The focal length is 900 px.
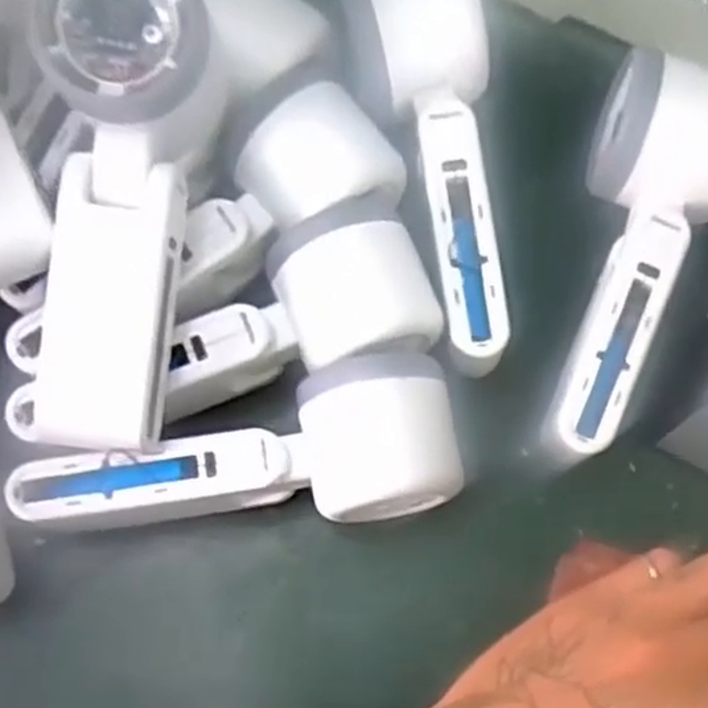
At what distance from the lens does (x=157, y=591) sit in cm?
36.5

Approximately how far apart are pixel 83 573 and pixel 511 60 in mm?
283

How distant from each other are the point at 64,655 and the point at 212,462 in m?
0.102

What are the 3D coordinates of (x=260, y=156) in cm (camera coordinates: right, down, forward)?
(-3.4, -7.1, 37.0)

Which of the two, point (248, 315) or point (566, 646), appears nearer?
point (566, 646)

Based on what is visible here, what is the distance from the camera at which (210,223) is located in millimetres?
368

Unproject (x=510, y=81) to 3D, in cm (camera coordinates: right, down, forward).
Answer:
(6.9, -11.3, 41.9)

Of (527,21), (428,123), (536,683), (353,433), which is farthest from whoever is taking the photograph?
(527,21)

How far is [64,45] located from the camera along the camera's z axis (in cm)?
33.3

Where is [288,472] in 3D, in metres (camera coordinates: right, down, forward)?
(-0.024, 0.046, 0.342)

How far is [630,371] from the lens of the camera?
352mm

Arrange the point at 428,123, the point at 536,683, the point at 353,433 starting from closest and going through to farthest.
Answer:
the point at 536,683
the point at 353,433
the point at 428,123

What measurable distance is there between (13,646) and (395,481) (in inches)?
6.46

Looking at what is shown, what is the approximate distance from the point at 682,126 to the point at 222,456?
0.218m

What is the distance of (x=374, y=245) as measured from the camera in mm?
355

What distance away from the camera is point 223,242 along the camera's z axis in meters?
0.366

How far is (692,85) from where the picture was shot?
1.203 feet

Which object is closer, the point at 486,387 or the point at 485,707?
the point at 485,707

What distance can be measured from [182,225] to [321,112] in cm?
6.8

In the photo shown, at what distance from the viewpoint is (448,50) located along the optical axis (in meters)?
0.393

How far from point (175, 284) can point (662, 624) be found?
0.695 feet

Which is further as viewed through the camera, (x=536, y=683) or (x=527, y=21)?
(x=527, y=21)

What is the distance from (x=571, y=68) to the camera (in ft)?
1.380
